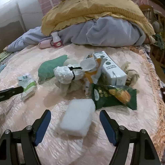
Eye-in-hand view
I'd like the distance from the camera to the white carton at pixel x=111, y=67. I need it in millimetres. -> 156 millimetres
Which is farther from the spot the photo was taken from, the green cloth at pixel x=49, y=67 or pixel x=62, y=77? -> the green cloth at pixel x=49, y=67
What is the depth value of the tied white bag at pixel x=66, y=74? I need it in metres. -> 0.142 metres
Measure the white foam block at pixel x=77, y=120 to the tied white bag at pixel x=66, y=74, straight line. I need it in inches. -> 3.1 inches
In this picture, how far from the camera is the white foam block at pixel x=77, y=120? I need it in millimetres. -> 107 millimetres
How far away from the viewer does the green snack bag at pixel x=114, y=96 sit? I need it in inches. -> 5.3 inches
